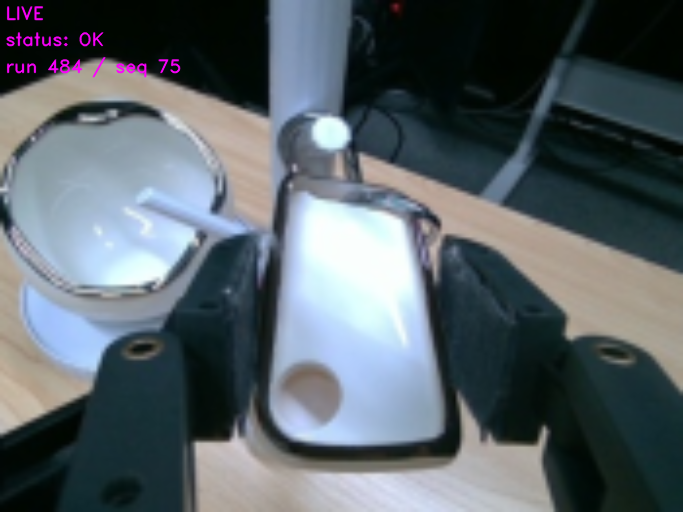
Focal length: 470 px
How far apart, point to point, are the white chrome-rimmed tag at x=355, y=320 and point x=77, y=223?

Around 277 mm, point to point.

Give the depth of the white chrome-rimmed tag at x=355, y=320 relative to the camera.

Roughly 84 mm.

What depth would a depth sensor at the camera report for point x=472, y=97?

2016 mm from the camera.

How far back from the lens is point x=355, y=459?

Approximately 72 mm.

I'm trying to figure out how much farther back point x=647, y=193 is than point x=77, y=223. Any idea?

Estimated 1341 mm.

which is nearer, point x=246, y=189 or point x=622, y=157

I'd say point x=246, y=189.

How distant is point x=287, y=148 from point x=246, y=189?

I get 299 mm.

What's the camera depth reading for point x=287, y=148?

134 mm or so.

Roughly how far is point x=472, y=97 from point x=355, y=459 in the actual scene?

The distance is about 2143 mm.

